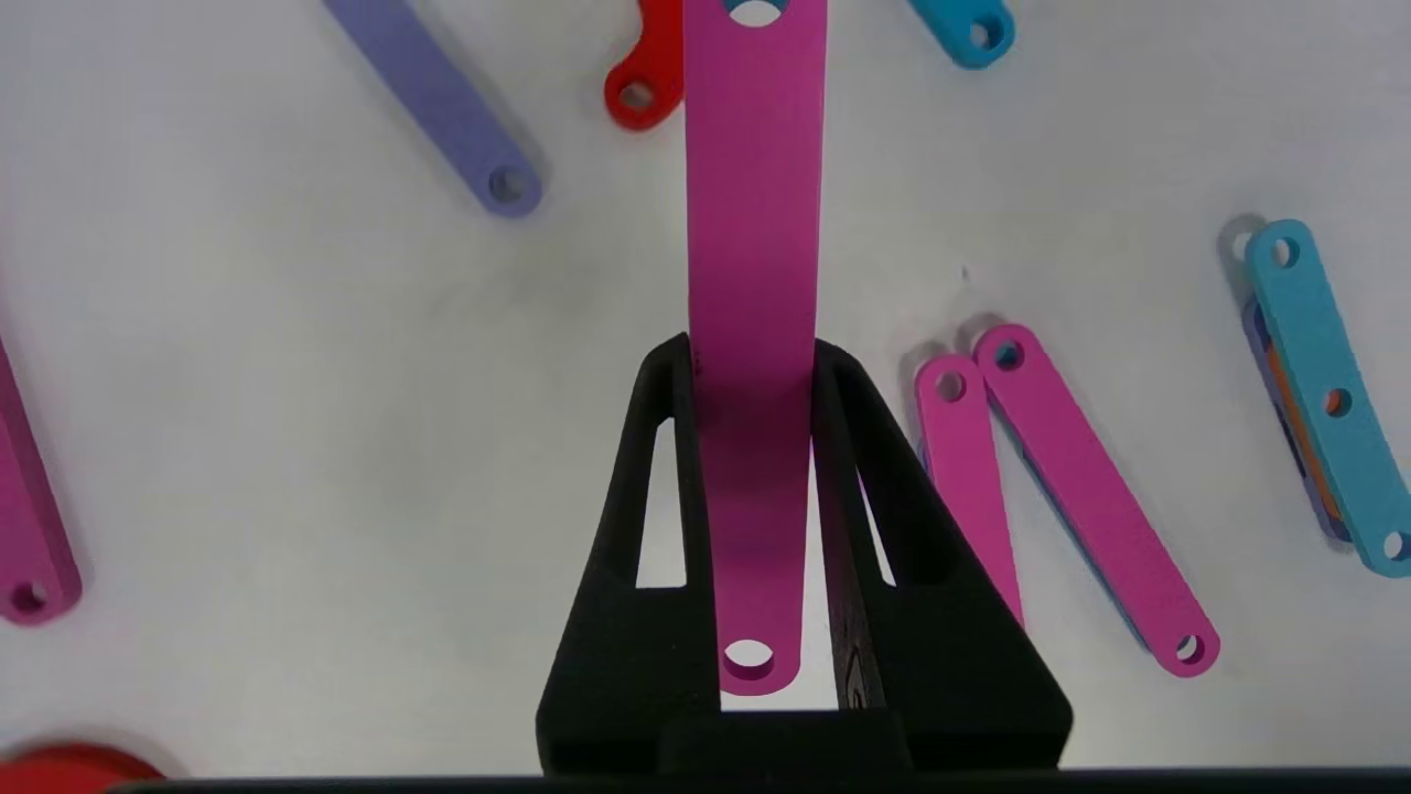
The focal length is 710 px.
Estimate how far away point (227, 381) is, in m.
0.202
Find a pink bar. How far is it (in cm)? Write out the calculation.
Position in the image: (753, 221)
Edges: (691, 347), (814, 347)
Span in pixels = 814 − 691 = 123 px
Real span ≈ 2.0 cm
Depth = focal length × real span / span in pixels = 710 × 2.0 / 123 = 11.5 cm
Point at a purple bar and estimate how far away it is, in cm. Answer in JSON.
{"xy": [442, 105], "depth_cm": 19.4}
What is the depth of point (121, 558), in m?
0.204
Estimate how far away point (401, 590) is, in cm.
21.0
